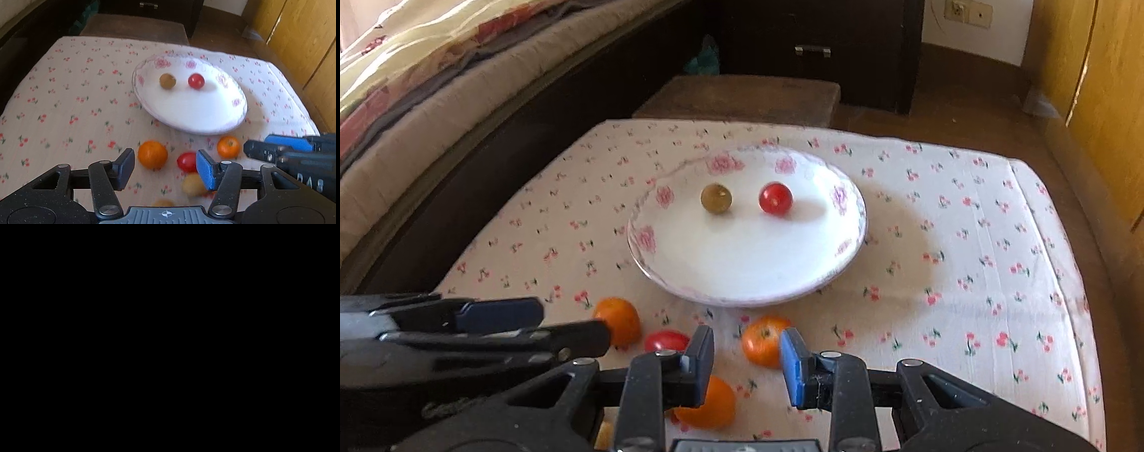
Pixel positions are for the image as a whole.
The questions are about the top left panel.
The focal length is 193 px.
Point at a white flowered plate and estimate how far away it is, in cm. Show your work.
Location: (193, 112)
Opposite edges: (132, 76), (246, 112)
Size in pixels = √((246 − 132)² + (112 − 76)²) = 120 px
Actual size ≈ 18.2 cm
Depth = focal length × actual size / size in pixels = 193 × 18.2 / 120 = 29.3 cm
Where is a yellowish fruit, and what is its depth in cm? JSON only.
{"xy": [193, 184], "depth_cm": 19.7}
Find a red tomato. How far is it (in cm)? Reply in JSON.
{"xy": [196, 81], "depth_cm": 32.0}
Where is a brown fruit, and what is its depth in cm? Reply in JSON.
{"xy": [167, 80], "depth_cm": 31.1}
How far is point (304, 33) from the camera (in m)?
0.724
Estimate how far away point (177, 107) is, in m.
0.295
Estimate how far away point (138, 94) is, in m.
0.259
